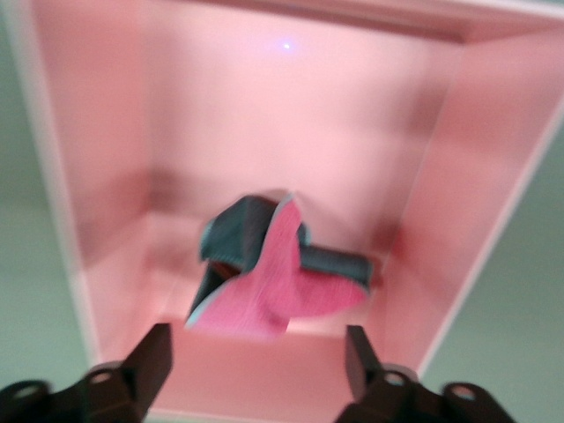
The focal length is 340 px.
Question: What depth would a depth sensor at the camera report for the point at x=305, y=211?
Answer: Roughly 11.6 inches from the viewpoint.

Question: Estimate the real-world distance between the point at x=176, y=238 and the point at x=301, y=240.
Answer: Estimated: 4.5 inches.

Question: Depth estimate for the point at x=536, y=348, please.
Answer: Depth: 14.7 inches.

